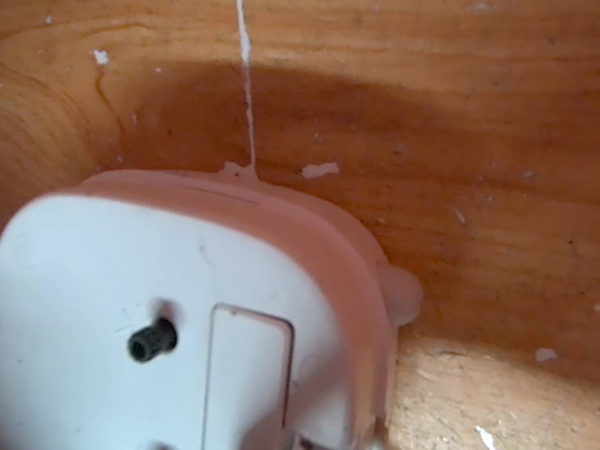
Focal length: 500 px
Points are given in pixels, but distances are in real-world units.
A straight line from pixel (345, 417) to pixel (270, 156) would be 7 cm long.
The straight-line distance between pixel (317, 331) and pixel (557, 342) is 6 cm.
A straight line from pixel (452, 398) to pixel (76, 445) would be 9 cm long.
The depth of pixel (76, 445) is 12 cm.
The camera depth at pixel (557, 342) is 11 cm.
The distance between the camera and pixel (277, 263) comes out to 9 cm.
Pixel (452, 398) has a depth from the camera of 12 cm.
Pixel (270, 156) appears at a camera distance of 13 cm.
